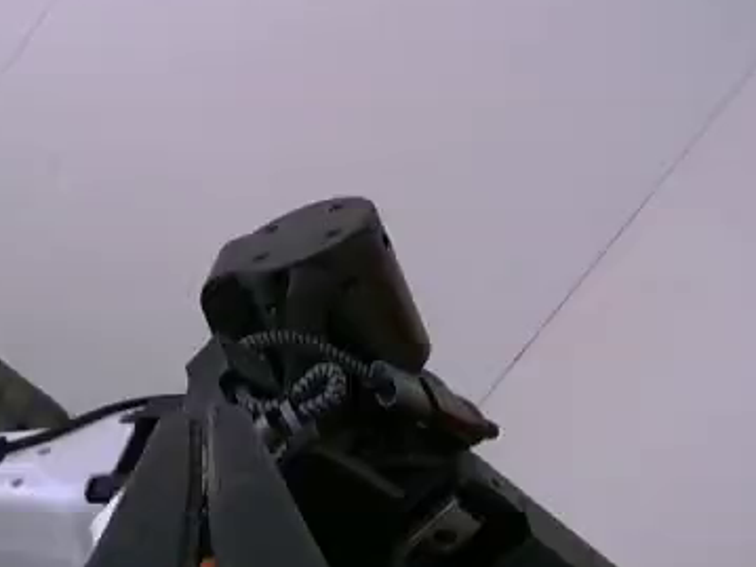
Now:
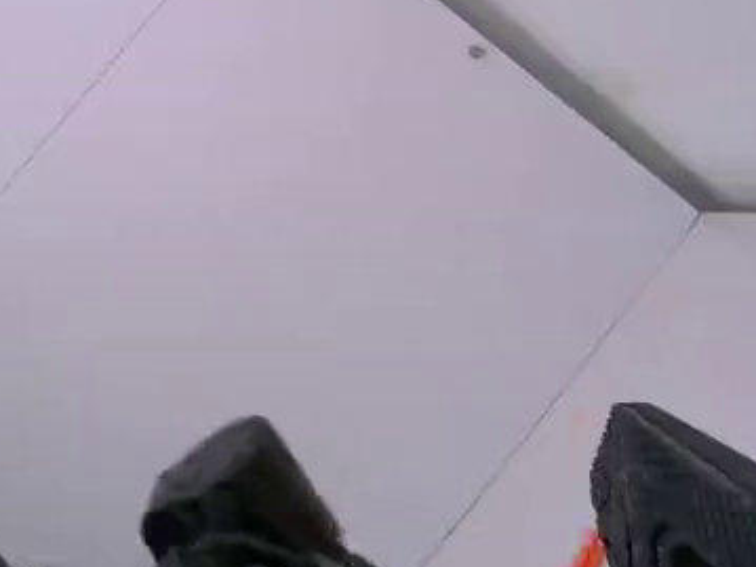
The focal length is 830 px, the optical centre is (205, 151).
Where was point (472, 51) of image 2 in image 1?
out of view
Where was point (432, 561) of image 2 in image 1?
[493, 391]
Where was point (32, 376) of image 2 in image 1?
[72, 226]
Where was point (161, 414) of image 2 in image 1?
[206, 257]
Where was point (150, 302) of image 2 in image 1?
[188, 144]
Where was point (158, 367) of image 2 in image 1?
[201, 211]
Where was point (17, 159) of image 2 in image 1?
[38, 2]
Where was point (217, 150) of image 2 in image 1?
out of view
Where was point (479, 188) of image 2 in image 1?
[539, 2]
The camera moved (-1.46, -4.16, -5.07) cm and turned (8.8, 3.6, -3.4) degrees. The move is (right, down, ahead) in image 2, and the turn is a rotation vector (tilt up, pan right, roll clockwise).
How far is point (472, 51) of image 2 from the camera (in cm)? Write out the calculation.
Same point in image 1: out of view, so can't triangulate
Estimated depth ≈ 89.6 cm
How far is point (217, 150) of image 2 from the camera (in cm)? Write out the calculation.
Same point in image 1: out of view, so can't triangulate
Estimated depth ≈ 88.4 cm
